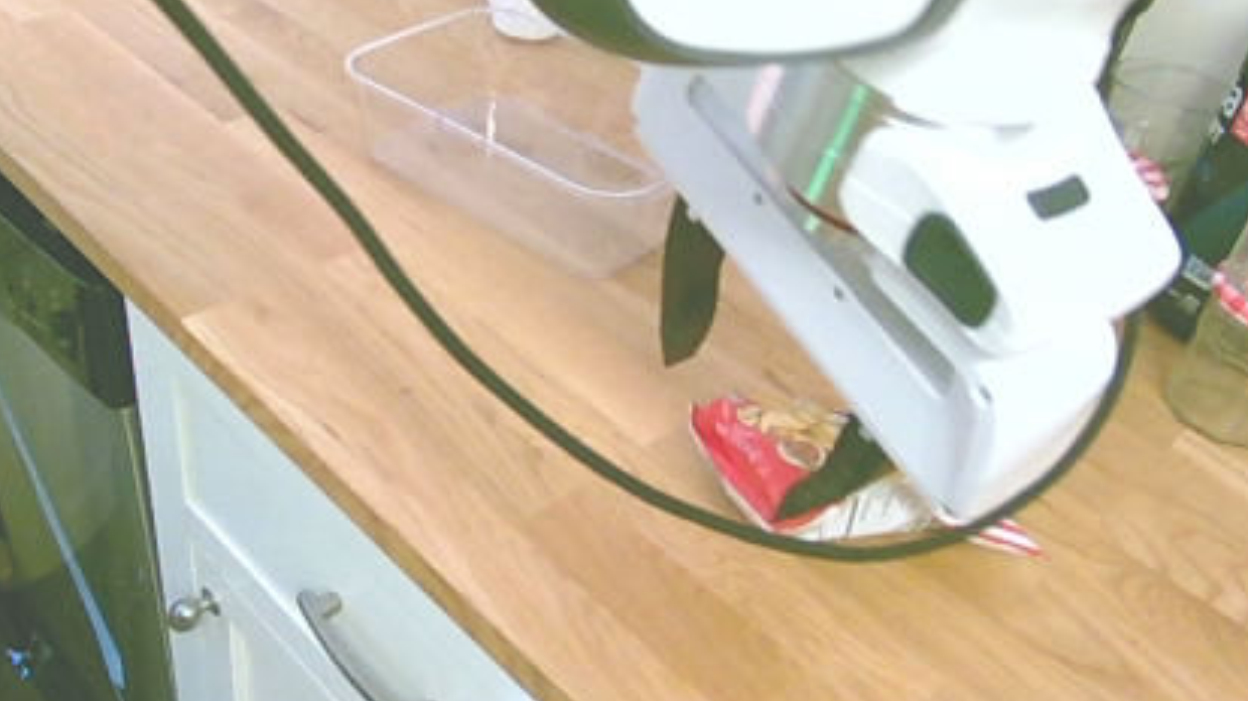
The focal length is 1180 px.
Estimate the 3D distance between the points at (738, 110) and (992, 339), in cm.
13.2
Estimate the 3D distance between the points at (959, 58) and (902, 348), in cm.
10.5
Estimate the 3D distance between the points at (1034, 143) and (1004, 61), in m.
0.032
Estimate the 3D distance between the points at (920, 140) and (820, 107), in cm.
2.9
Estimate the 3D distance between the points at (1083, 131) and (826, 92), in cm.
7.6
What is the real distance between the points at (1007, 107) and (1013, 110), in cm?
0.2
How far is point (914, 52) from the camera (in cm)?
26.6
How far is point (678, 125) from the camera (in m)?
0.438
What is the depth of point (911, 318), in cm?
36.4
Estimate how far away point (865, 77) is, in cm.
31.5
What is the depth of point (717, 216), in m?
0.433
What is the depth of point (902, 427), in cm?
37.9
